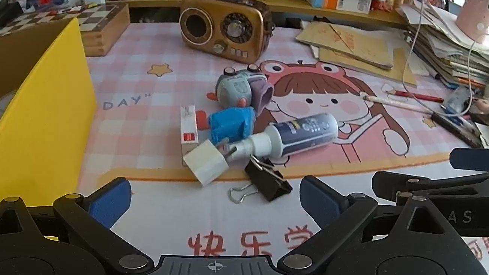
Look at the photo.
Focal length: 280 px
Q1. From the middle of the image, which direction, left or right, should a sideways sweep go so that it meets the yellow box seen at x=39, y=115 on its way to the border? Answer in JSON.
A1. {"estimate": "left"}

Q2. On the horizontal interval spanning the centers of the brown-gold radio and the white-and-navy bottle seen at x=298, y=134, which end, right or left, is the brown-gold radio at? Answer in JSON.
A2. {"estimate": "left"}

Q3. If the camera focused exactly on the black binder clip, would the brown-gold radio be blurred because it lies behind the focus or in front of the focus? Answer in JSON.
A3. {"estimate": "behind the focus"}

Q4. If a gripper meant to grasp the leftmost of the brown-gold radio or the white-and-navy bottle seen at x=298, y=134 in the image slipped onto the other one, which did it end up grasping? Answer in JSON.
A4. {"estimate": "the white-and-navy bottle"}

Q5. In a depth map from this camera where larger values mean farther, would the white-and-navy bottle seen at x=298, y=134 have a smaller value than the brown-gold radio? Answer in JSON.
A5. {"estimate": "yes"}

